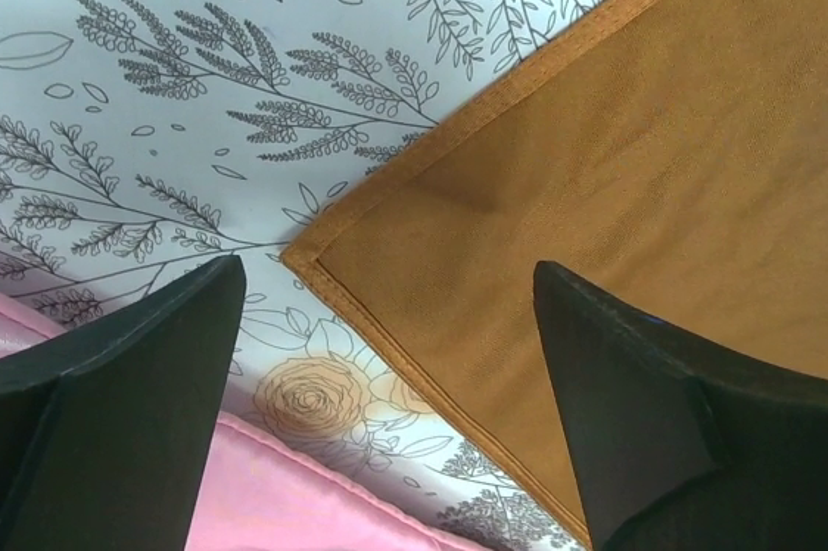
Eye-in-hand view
jaw tips to the cloth at [679, 152] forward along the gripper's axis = 0.037 meters
the cloth at [679, 152] lateral side relative to the gripper = right
